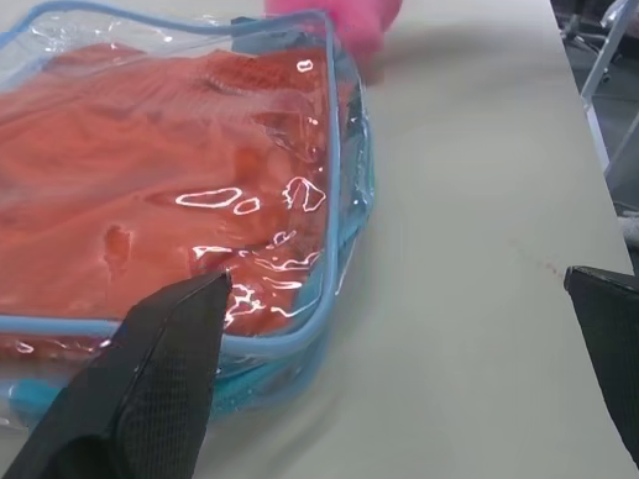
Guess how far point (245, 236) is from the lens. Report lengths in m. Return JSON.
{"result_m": 0.144}
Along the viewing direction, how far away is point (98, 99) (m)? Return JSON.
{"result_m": 0.198}
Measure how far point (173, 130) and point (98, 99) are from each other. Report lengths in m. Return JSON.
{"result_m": 0.038}
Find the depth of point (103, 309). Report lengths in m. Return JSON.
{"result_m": 0.121}
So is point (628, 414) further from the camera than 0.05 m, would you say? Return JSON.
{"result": true}
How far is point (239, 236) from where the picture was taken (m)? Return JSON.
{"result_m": 0.144}
